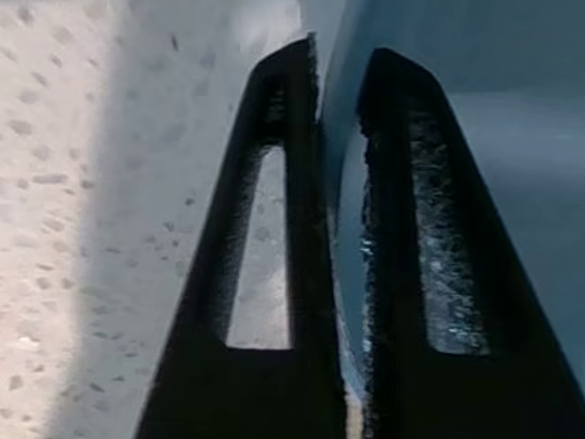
**Question:** How far off is the spot at pixel (199, 4) from whoever took this picture? (in cm) A rough figure will do. Return JSON.
**Answer:** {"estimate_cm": 15}

**Question:** Could you tell me how far apart the spot at pixel (489, 22) and the spot at pixel (168, 145) really are? (in cm) A rough figure will do. Return JSON.
**Answer:** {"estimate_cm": 6}

**Question:** What is the depth value of the spot at pixel (510, 46)? (in cm) A rough figure will do. Return JSON.
**Answer:** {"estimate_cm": 15}

**Question:** distance camera the spot at pixel (221, 111)
(in cm) A rough figure will do. Return JSON.
**Answer:** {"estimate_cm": 16}

**Question:** Estimate how far from the lens the spot at pixel (168, 145) is. (in cm) A rough figure will do. Return JSON.
**Answer:** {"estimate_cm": 16}

